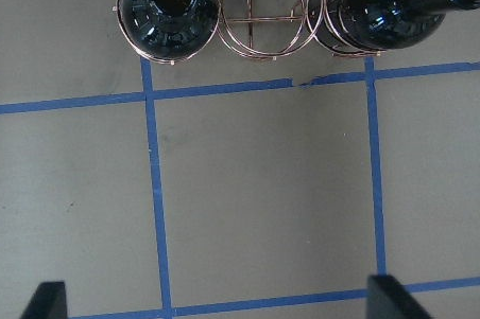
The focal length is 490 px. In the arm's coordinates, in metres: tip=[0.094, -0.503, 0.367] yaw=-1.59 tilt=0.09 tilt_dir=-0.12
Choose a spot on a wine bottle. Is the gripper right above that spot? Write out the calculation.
Wine bottle: pixel (390, 4)
Going straight down, the gripper lands at: (186, 160)
Gap right in the image: about 0.142 m
Gap up in the image: about 0.130 m
Image right, in the arm's axes = (cos(yaw), sin(yaw)) = (cos(-1.59), sin(-1.59)) = (-0.019, -1.000)
Image up, in the arm's axes = (-sin(yaw), cos(yaw)) = (1.000, -0.019)
Move = gap right * image right + gap up * image up = 0.142 * (-0.019, -1.000) + 0.130 * (1.000, -0.019) = (0.127, -0.144) m
Goal = tip + move = (0.094, -0.503) + (0.127, -0.144) = (0.221, -0.647) m
Distance to move = sqrt(0.127^2 + (-0.144)^2) = 0.192 m
Lined up (within 0.02 m)? 0.192 >= 0.02, so no
